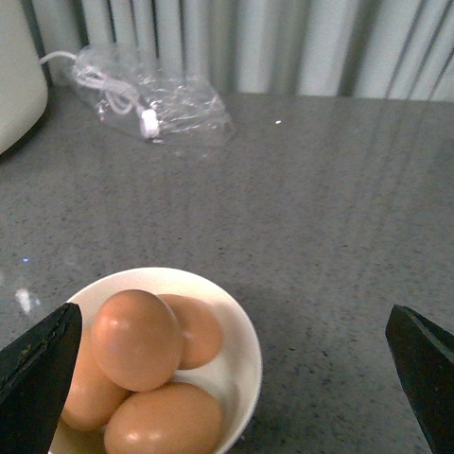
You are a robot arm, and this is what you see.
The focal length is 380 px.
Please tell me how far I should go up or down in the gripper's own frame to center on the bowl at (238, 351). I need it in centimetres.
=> 9.2 centimetres down.
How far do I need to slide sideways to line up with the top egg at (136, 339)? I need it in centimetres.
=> 3.5 centimetres to the left.
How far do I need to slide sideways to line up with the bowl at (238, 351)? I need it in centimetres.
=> 1.5 centimetres to the right.
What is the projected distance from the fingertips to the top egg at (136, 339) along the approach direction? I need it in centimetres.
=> Roughly 4.4 centimetres.
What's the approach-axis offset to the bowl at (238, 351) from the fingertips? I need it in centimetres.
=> Roughly 7.1 centimetres.
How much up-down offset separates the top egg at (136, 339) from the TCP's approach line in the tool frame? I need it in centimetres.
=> 5.5 centimetres down.
